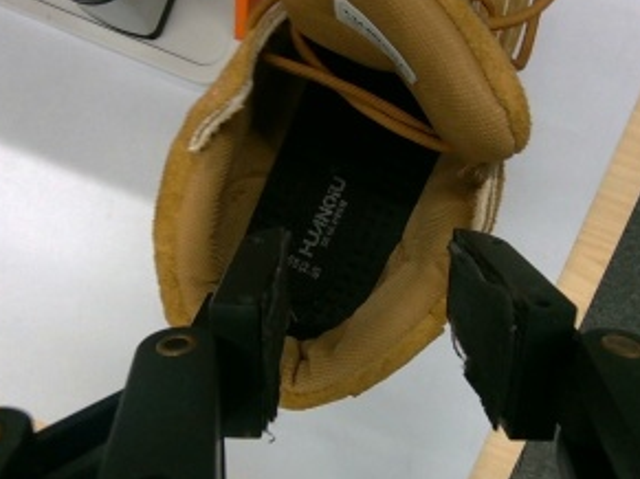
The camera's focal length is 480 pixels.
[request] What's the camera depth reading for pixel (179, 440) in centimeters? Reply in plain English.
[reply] From the lens, pixel (179, 440) is about 5.4 centimeters away.
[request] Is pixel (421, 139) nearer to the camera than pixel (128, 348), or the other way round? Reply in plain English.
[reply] Looking at pixel (128, 348) and pixel (421, 139), the camera sits closer to pixel (421, 139).
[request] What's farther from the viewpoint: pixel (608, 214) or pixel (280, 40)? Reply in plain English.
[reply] Of pixel (608, 214) and pixel (280, 40), the one farther from the camera is pixel (608, 214).
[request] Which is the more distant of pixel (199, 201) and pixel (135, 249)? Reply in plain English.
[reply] Depth comparison of pixel (199, 201) and pixel (135, 249): the farther is pixel (135, 249).
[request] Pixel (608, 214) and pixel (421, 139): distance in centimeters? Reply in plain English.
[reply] Between pixel (608, 214) and pixel (421, 139), the distance is 18.3 centimeters.
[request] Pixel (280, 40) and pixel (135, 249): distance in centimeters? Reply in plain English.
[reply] Straight-line distance, pixel (280, 40) to pixel (135, 249): 17.6 centimeters.
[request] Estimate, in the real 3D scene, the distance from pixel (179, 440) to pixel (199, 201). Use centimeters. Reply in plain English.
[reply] Pixel (179, 440) and pixel (199, 201) sit about 9.7 centimeters from each other.
